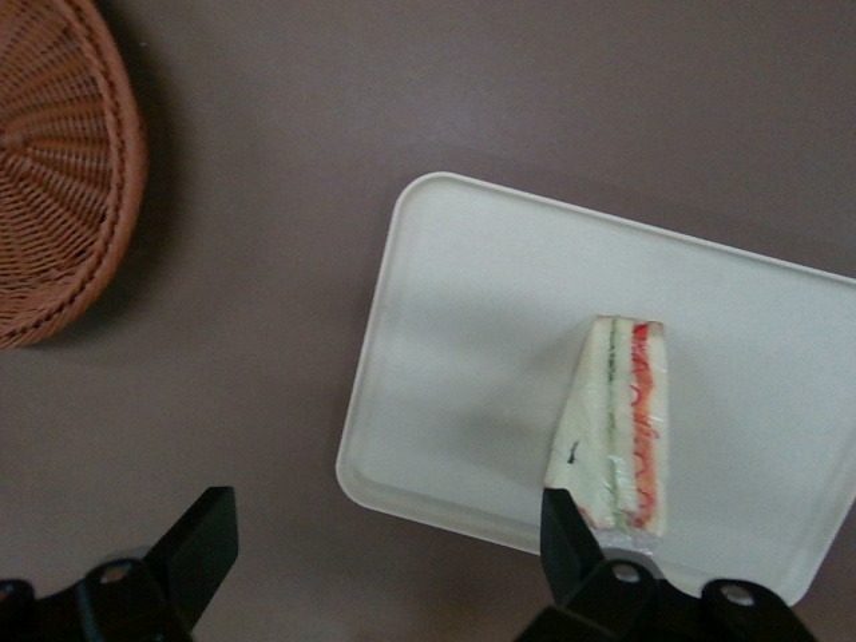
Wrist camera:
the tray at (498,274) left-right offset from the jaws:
61 millimetres to the right.
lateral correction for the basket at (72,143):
Left.
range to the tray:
371 millimetres.
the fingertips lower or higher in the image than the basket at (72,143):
Lower.
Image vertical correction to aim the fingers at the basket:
Up.
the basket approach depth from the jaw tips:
231 millimetres.
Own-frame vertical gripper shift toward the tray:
Up.
